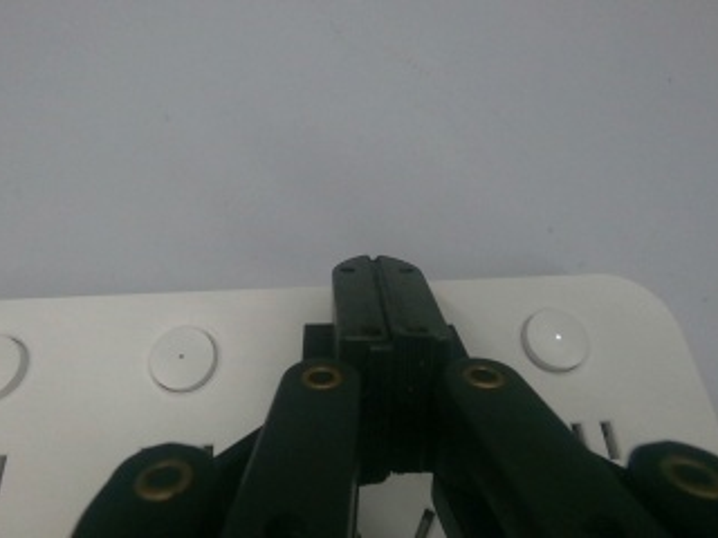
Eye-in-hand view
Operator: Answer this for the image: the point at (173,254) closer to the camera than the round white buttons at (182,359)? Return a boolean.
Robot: false
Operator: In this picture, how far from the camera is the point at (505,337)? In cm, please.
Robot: approx. 11.3 centimetres
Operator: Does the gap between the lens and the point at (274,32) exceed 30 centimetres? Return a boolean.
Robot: false
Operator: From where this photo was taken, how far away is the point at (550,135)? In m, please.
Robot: approx. 0.183 metres
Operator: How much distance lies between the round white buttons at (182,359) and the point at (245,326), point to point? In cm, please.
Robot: approx. 1.5 centimetres
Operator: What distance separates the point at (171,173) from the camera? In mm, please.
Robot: approx. 163 millimetres
